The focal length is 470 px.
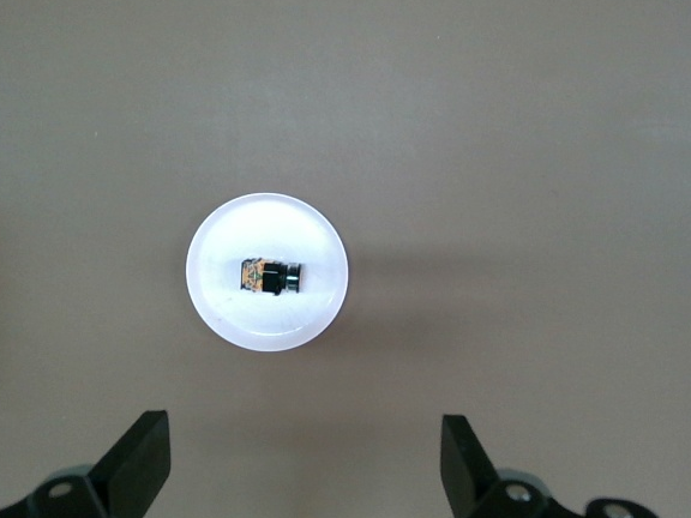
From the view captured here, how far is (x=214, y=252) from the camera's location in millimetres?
534

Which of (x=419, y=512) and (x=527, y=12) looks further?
(x=419, y=512)

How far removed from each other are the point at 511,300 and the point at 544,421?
166mm

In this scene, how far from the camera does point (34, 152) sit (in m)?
0.52

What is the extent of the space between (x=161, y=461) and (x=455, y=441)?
0.296 ft

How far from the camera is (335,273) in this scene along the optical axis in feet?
1.76

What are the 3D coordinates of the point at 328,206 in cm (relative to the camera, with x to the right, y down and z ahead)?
(-2.0, -6.0, 53.6)

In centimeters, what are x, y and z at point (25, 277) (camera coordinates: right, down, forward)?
(-37.7, 2.2, 53.7)

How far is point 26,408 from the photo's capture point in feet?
1.85

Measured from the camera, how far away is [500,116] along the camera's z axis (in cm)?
52.5

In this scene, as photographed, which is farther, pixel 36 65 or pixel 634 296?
pixel 634 296

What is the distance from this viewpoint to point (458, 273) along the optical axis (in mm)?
553

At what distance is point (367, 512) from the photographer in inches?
23.61

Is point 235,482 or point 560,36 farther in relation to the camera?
point 235,482

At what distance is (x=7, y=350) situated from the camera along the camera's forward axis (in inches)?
21.67

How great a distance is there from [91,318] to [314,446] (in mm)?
314

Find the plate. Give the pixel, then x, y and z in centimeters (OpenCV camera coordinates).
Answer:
(302,315), at (-5.1, 6.8, 55.1)

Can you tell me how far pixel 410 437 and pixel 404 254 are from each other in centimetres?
23.3
